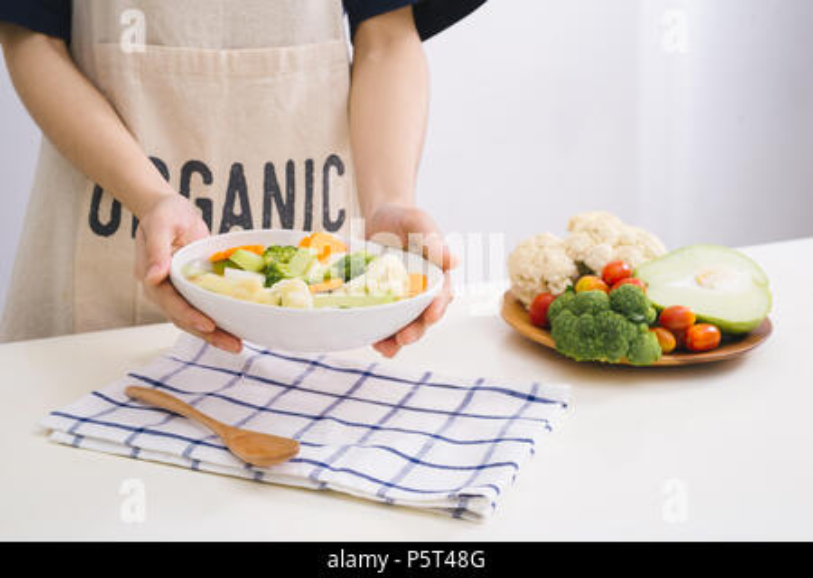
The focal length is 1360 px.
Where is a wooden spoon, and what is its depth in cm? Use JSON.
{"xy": [228, 434], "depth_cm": 108.9}
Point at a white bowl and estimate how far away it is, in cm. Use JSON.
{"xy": [300, 320], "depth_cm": 108.2}
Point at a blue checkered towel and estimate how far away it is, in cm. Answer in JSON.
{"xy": [329, 425], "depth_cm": 113.7}
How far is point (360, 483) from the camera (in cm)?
103.8
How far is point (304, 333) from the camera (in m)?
1.09
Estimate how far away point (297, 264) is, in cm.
117.0
